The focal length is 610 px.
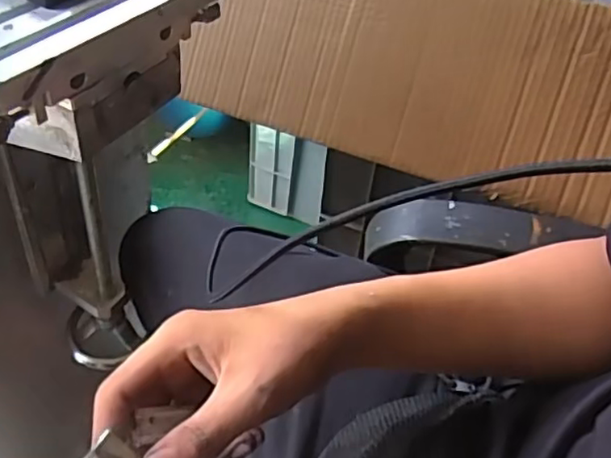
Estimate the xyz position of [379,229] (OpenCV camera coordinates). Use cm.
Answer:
(6.6, -0.4, 58.0)

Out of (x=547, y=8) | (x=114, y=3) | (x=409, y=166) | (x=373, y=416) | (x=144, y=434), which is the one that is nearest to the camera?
(x=144, y=434)

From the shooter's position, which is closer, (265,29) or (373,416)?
(373,416)

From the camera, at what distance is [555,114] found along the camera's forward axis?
57.5 cm

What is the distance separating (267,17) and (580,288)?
0.403 meters

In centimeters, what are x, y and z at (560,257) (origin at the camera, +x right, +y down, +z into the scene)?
(17.2, 1.5, 44.0)

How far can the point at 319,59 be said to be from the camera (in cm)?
62.3

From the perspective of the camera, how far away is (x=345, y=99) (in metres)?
0.610

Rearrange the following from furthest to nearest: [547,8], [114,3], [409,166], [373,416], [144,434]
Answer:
[409,166] → [547,8] → [373,416] → [114,3] → [144,434]

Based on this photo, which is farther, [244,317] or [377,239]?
[377,239]

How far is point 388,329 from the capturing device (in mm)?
369

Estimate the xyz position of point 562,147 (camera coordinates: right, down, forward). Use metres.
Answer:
(0.234, -0.079, 0.579)

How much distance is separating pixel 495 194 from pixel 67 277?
1.468 ft

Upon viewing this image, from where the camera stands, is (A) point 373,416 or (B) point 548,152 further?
(B) point 548,152

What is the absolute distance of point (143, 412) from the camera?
0.328 metres

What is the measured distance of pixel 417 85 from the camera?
1.944ft

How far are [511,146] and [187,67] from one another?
354 mm

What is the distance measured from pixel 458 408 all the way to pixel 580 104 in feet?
0.996

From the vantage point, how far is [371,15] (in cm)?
59.5

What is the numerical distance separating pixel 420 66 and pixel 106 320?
41.2 centimetres

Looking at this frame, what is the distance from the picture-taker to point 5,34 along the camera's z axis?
0.334 m

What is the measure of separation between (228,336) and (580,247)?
10.28 inches

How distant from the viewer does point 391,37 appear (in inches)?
23.19
